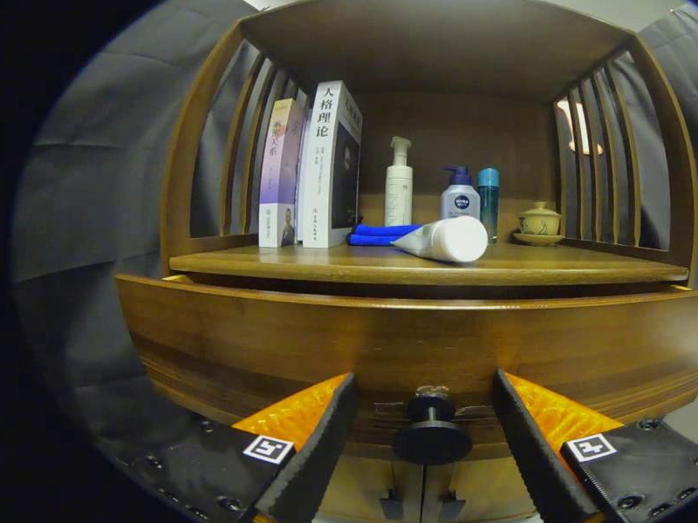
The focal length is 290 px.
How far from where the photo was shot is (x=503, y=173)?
18.52 inches

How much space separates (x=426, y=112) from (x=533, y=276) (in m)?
0.49

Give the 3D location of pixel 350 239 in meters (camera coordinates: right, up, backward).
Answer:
(0.001, 0.034, -0.382)

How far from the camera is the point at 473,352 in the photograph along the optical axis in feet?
0.44

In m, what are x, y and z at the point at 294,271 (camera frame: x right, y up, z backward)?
(-0.042, -0.008, -0.216)

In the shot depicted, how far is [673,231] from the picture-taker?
0.475 feet

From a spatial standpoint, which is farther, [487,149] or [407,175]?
[487,149]

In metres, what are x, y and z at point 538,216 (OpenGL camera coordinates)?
(0.291, 0.085, -0.371)

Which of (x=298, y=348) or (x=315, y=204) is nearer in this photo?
(x=298, y=348)

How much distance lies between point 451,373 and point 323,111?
0.38 meters

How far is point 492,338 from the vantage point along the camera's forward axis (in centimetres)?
13.0

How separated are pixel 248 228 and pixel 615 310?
435 mm

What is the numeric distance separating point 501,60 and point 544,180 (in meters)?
0.29

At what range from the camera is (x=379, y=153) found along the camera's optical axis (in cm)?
52.4

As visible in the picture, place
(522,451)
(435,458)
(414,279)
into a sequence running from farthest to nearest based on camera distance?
1. (414,279)
2. (435,458)
3. (522,451)

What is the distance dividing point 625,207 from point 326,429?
1.426 ft

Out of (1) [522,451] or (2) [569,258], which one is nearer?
(1) [522,451]

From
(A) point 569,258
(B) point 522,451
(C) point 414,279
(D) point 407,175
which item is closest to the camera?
(B) point 522,451

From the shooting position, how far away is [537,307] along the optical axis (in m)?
0.12

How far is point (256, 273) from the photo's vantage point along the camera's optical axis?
22.6 centimetres

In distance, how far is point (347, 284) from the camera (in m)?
0.20

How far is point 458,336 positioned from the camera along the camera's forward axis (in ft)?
0.44

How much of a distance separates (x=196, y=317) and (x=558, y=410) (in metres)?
0.22
